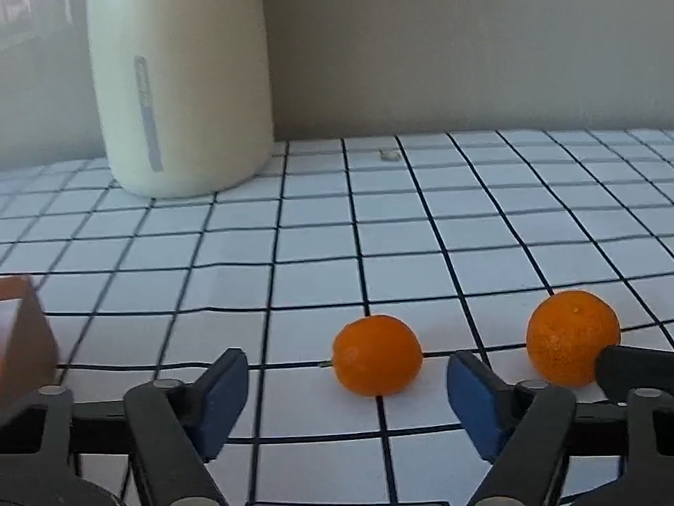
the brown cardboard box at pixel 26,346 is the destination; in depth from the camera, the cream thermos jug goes closer
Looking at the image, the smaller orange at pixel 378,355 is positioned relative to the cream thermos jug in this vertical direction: down.
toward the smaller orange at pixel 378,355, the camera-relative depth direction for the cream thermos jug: closer
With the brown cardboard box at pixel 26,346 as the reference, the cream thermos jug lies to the right in the picture.
